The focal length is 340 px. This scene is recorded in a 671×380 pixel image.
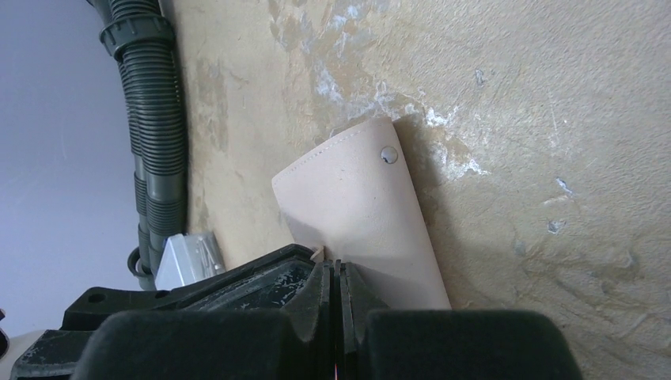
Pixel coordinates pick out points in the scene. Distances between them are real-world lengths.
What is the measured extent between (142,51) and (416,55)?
1.047 ft

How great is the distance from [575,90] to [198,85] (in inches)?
12.88

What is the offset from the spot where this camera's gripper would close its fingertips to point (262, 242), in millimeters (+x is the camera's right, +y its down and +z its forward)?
(-64, 13, 136)

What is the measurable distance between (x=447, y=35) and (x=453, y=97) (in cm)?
2.2

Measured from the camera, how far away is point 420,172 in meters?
0.14

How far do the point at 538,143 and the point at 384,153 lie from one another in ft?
0.18

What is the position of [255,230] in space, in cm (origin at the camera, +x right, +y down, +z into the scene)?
(-7.2, 3.0, 29.0)

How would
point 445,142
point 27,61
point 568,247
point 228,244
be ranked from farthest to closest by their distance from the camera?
point 27,61
point 228,244
point 445,142
point 568,247

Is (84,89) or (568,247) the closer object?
(568,247)

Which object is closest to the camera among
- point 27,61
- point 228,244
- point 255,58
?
point 255,58

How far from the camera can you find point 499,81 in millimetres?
111

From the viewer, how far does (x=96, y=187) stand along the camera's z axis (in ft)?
1.95

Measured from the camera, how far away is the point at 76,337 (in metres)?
0.15

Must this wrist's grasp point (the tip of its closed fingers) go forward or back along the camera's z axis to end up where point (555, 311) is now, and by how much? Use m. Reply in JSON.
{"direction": "back", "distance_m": 0.038}

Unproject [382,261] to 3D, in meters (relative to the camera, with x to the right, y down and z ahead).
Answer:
(0.017, 0.027, 0.141)

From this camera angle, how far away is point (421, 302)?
13.9 centimetres

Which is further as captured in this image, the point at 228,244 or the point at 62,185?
the point at 62,185

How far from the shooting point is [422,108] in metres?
0.14

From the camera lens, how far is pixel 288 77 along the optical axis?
0.682ft

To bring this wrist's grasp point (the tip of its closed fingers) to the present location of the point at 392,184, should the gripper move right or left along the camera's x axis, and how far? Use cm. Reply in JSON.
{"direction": "right", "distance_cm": 2.2}

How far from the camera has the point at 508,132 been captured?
112mm

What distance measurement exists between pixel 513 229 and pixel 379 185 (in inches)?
2.01

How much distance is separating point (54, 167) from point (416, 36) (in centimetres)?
65.4

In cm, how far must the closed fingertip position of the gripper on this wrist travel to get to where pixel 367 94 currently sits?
7.5

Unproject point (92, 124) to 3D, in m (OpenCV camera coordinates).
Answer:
(-0.419, -0.118, 0.569)

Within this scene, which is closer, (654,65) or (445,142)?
(654,65)

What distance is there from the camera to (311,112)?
196mm
